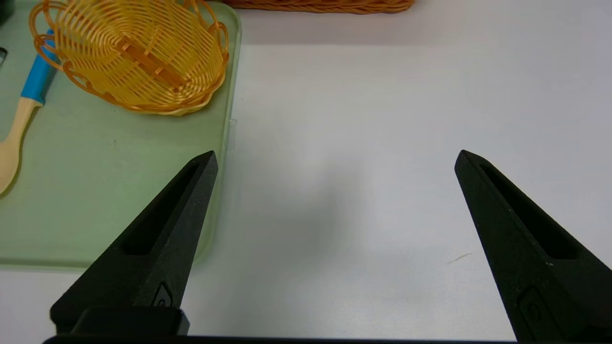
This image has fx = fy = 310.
Estimate the distance that separates the point at (383,134) and the point at (337,264). (Unit: centimeters) Round it.
12 cm

Estimate the distance that separates the point at (395,169) and the point at (584,132). (Unit: centimeters) Round it.
18 cm

Estimate the distance that separates the point at (326,233) and the point at (6,217). (Unit: centimeters) Round it.
27 cm

Tell me the distance from the camera to the point at (6,217). (Unit: centimeters) Round it.
26 cm

What is the depth value of the point at (584,132), in centimeters? Round it.
28 cm

i need the depth for the point at (97,60)
(Unit: centimeters) Round it.
29 cm

